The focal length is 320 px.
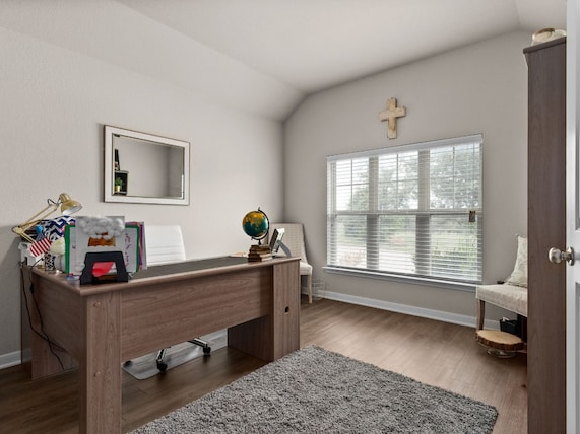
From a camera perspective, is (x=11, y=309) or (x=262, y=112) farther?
(x=262, y=112)

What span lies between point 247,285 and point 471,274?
231cm

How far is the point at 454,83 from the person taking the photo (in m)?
3.18

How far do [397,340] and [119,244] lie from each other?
234 centimetres

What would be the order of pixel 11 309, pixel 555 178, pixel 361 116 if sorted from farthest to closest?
pixel 361 116 > pixel 11 309 > pixel 555 178

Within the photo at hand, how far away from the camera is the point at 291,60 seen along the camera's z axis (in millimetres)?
3458

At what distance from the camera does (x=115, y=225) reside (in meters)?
1.58

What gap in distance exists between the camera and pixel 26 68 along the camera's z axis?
7.99 feet

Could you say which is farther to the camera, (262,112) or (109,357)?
(262,112)

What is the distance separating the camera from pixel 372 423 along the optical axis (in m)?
1.60

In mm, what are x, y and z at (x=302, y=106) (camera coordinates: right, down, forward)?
(176, -1562, 4465)

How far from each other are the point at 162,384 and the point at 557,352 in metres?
2.14

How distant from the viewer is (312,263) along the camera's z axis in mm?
4367

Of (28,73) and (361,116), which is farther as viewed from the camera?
(361,116)

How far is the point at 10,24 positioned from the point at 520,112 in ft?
13.6

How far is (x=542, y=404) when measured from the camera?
4.28ft

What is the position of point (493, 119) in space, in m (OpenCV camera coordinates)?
(1.94, -0.94, 2.96)

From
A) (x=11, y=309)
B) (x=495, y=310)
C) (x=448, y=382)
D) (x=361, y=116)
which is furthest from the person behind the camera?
(x=361, y=116)

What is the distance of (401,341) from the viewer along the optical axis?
2.73 meters

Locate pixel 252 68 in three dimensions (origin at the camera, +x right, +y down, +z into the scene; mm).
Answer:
(-426, -1698, 3612)

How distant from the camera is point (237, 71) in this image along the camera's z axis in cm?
355

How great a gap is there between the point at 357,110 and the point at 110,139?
272 centimetres

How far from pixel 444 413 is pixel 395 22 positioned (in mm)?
2991
